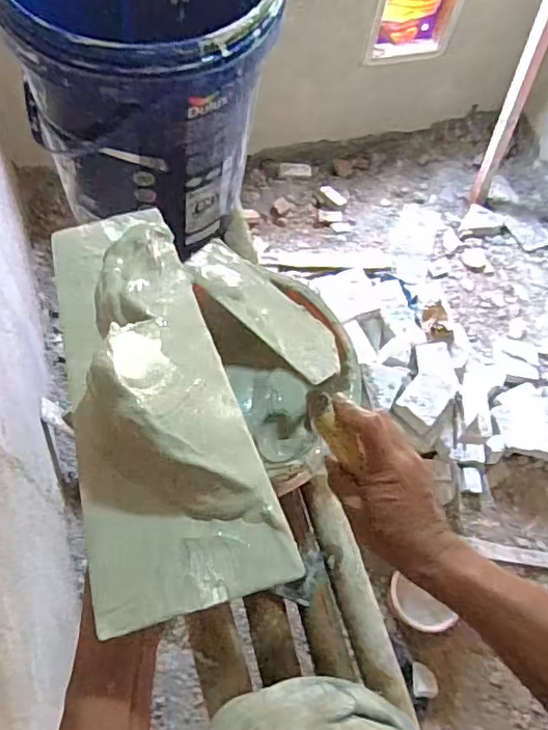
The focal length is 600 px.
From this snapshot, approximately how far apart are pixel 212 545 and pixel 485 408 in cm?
225.2

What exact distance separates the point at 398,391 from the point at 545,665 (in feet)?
5.50

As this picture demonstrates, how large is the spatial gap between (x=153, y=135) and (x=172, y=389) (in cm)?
42.2

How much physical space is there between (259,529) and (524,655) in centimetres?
24.0

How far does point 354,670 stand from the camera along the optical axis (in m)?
0.71

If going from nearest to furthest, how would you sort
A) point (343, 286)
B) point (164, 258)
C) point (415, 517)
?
point (164, 258) → point (415, 517) → point (343, 286)

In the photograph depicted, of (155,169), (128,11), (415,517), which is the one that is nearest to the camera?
(415,517)

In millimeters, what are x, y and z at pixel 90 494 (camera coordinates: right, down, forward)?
(-109, 77, 349)

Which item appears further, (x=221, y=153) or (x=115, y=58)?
(x=221, y=153)

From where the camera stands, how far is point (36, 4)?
2.417ft

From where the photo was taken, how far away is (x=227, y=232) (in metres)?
0.92

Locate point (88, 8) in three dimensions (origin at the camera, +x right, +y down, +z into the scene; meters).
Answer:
(-0.240, -0.460, 0.774)

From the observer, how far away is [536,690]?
0.43 m

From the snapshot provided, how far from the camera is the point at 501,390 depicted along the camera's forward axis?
9.137 feet

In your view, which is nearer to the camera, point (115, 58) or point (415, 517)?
point (415, 517)

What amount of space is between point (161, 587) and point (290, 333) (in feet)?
0.73

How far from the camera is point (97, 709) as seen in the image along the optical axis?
1.068 ft

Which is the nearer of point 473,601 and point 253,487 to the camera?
point 253,487

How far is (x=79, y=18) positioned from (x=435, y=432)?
1.75 m

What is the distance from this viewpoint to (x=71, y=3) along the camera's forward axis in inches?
29.90

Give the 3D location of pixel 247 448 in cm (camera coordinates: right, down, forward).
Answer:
(-1.6, 5.1, 36.3)

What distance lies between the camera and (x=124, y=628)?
31.4 cm

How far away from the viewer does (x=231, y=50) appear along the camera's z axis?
23.55 inches
